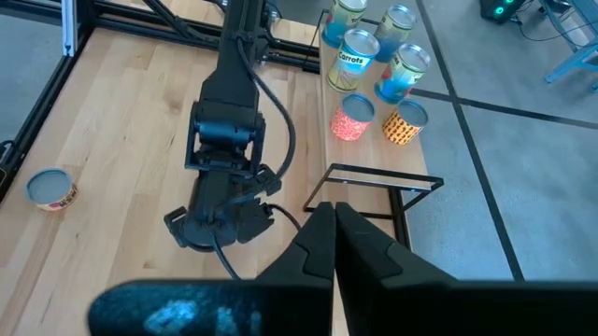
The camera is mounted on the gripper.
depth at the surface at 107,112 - 24 in.
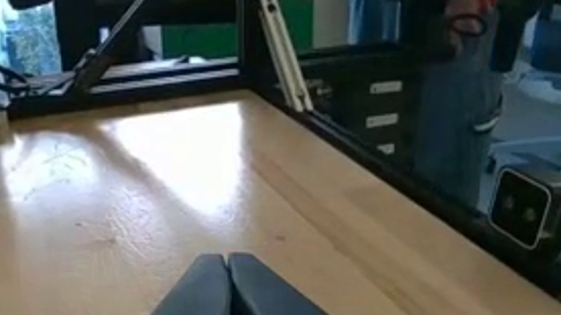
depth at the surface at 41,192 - 21 in.
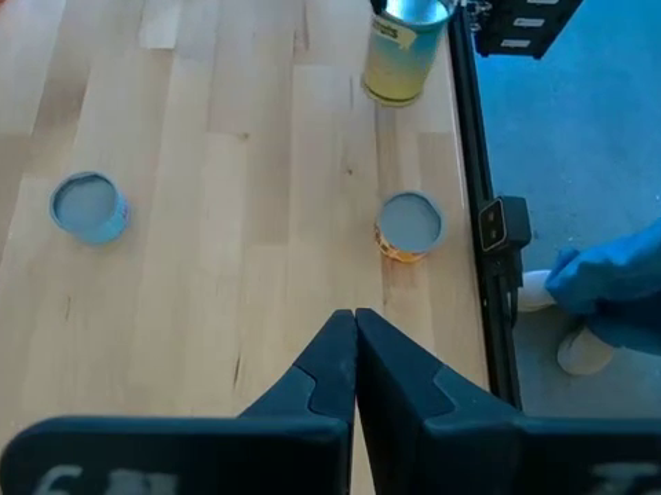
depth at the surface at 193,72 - 20 in.
